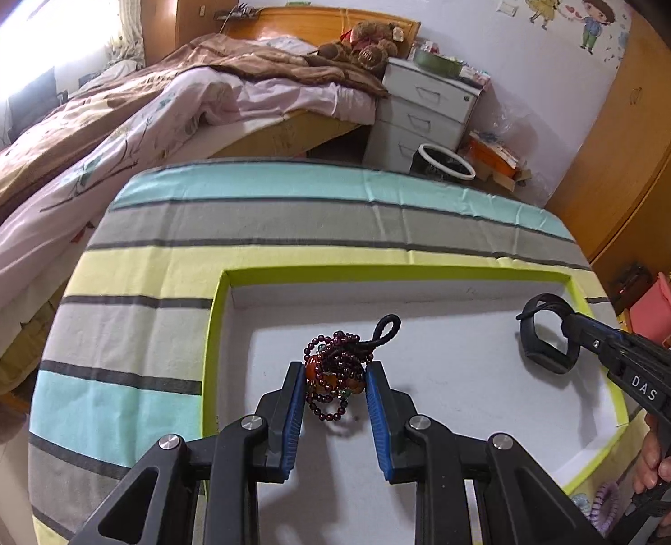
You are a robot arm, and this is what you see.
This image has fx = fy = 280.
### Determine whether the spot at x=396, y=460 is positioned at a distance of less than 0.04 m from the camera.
No.

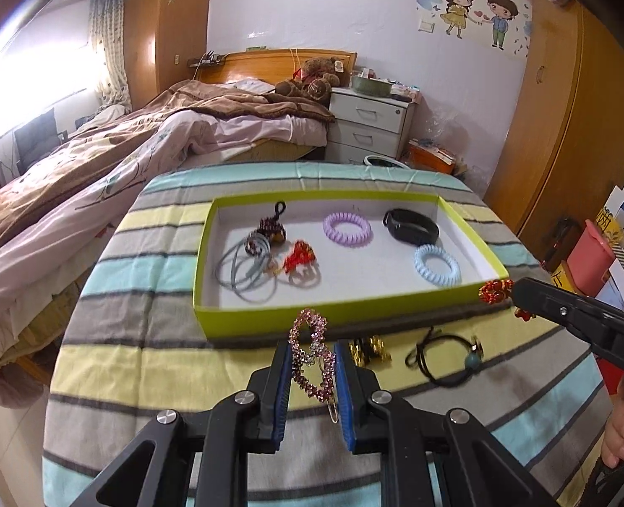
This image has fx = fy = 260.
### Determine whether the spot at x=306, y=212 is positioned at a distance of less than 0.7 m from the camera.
Yes.

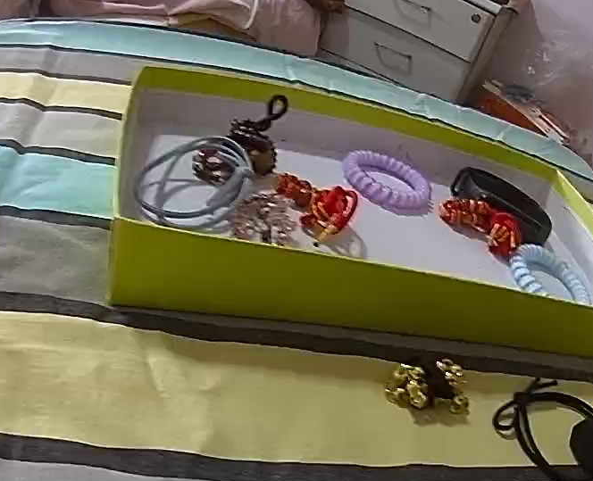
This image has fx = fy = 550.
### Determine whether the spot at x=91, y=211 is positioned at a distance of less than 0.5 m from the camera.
Yes.

